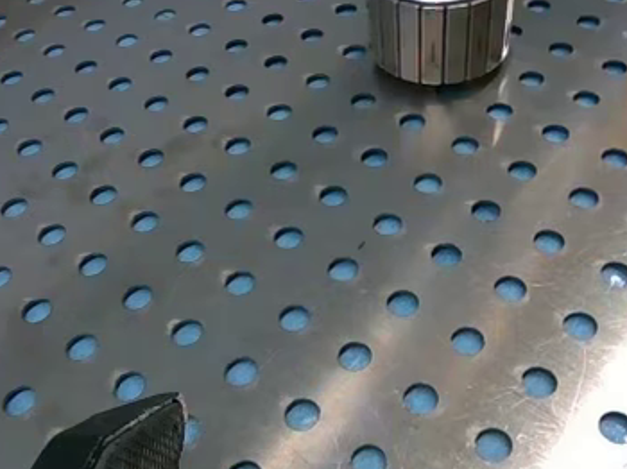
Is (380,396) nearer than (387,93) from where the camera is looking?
Yes

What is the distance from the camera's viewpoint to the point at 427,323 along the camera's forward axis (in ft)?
0.461

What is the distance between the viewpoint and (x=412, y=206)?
0.540 ft

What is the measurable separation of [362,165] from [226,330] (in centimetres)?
5.6

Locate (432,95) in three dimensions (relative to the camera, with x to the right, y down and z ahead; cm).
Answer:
(3.2, -3.6, 19.2)

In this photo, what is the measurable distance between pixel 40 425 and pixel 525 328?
0.096 m

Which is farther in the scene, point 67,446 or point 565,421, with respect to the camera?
point 565,421

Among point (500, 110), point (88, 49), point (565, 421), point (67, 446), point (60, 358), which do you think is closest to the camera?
point (67, 446)

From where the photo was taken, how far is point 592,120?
0.581 ft

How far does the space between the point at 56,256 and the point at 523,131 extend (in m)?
0.116

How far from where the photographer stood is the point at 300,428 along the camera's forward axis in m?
0.127

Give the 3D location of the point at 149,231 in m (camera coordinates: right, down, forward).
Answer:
(-0.038, 0.000, 0.169)

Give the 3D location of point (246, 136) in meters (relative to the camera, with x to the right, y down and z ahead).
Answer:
(-0.017, -0.025, 0.189)

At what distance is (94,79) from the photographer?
0.707 ft

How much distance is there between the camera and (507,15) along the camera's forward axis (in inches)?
7.26

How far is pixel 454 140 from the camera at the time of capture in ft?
0.587

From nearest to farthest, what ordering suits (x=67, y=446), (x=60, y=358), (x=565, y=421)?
(x=67, y=446), (x=565, y=421), (x=60, y=358)

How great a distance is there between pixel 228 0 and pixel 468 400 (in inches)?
6.37

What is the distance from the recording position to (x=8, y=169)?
0.629ft

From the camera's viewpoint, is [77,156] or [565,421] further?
[77,156]

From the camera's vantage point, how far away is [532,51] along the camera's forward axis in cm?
19.9

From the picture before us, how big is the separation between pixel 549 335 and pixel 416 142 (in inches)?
2.57

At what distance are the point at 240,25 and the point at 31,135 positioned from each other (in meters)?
0.070
